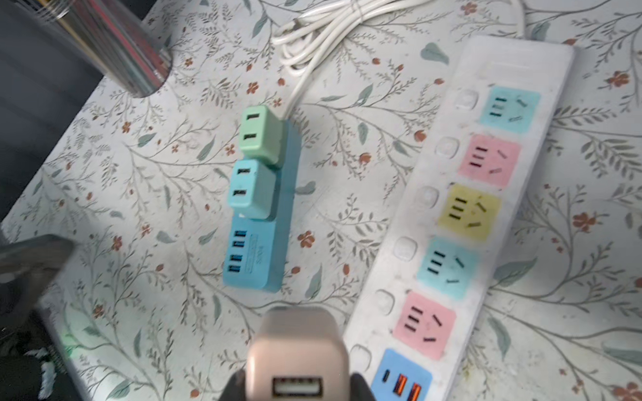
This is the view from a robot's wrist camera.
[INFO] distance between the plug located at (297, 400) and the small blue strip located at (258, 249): 224 millimeters
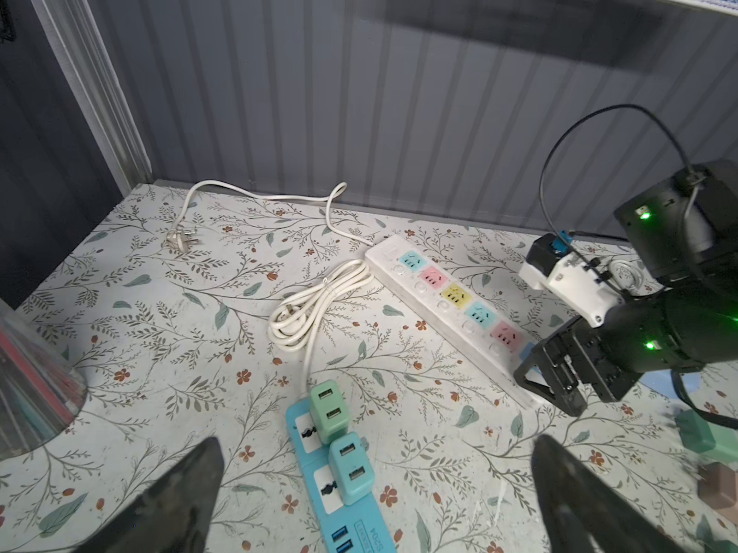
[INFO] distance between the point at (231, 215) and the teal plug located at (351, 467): 443 millimeters
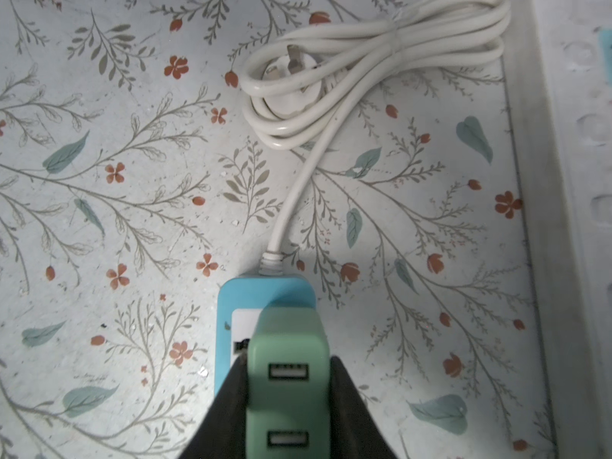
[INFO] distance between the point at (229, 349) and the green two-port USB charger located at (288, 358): 57 millimeters
